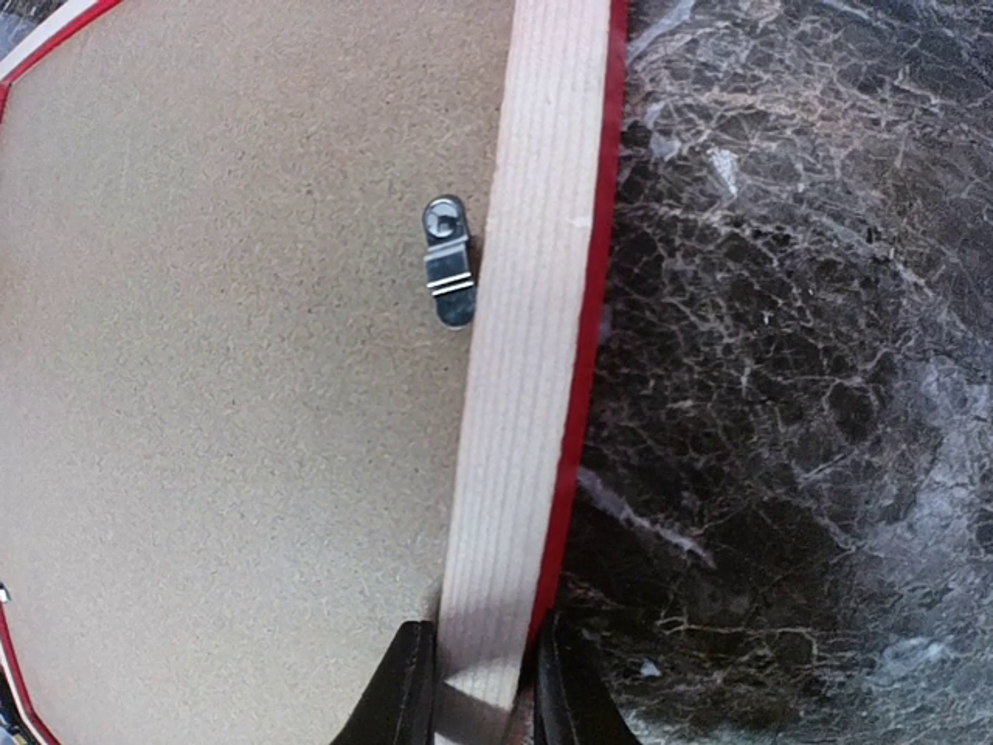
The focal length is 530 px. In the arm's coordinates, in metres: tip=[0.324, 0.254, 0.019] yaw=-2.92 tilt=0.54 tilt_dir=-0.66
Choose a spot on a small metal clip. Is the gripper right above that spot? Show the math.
Small metal clip: at (446, 263)
Where the gripper would land: (484, 642)
Offset right in the picture ≈ -0.007 m
Offset up in the picture ≈ 0.071 m
Picture right, in the arm's axes = (cos(yaw), sin(yaw)) = (cos(-2.92), sin(-2.92)) = (-0.976, -0.220)
Picture up, in the arm's axes = (-sin(yaw), cos(yaw)) = (0.220, -0.976)
Move = offset right × picture right + offset up × picture up = -0.007 × (-0.976, -0.220) + 0.071 × (0.220, -0.976) = (0.022, -0.068) m
Goal = tip + move = (0.324, 0.254) + (0.022, -0.068) = (0.346, 0.186) m
Length of the move = √(0.022² + (-0.068)²) = 0.071 m
Lined up (within 0.02 m)? 0.071 ≥ 0.02, so no
